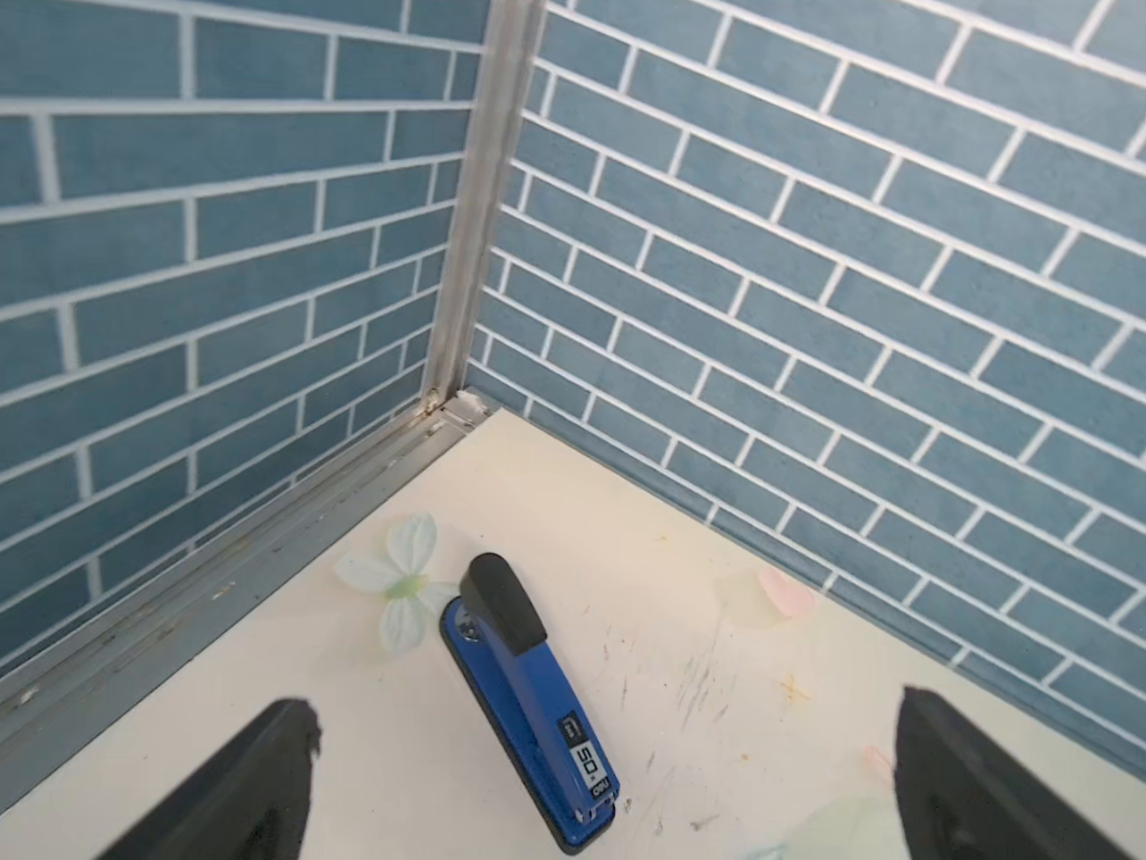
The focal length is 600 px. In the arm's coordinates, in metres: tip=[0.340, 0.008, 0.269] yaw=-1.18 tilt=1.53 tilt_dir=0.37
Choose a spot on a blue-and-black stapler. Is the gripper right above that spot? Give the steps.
Blue-and-black stapler: pixel (534, 697)
Where the gripper would land: below the image
Gap right in the image ~ 0.042 m
Gap up in the image ~ 0.146 m
Image right, in the arm's axes = (cos(yaw), sin(yaw)) = (cos(-1.18), sin(-1.18)) = (0.381, -0.925)
Image up, in the arm's axes = (-sin(yaw), cos(yaw)) = (0.925, 0.381)
Move = gap right * image right + gap up * image up = 0.042 * (0.381, -0.925) + 0.146 * (0.925, 0.381) = (0.151, 0.017) m
Goal = tip + move = (0.340, 0.008) + (0.151, 0.017) = (0.491, 0.025) m
Length of the move = sqrt(0.151**2 + 0.017**2) = 0.152 m
Lined up (within 0.02 m)? 0.152 >= 0.02, so no
